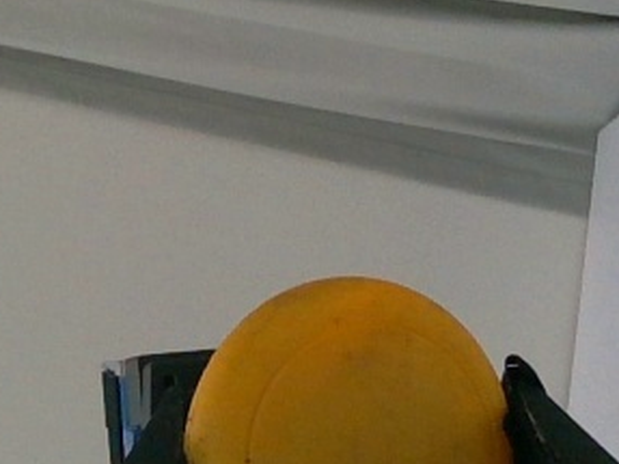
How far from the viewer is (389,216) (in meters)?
0.86

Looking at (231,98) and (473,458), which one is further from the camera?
(231,98)

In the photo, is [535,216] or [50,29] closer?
[50,29]

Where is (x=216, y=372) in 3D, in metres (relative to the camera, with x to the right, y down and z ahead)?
(-0.010, 0.014, 0.089)

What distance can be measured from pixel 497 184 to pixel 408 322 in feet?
2.65

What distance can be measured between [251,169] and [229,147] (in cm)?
3.1

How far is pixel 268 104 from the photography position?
87.2cm

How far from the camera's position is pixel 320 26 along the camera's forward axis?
72.0 cm

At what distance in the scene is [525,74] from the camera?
0.77 m

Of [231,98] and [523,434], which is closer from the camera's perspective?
[523,434]

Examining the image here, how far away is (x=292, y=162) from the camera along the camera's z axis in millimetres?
862

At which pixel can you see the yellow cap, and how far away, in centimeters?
[348,460], 8.6 centimeters

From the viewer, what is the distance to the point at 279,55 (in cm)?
78.3

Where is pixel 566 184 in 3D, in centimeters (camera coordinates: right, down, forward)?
(25.7, -4.8, 88.7)

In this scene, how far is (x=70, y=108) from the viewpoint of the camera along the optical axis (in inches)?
33.50

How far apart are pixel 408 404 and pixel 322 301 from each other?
0.01 metres

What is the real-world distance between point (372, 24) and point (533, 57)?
0.464 feet

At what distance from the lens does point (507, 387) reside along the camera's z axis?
0.319 feet
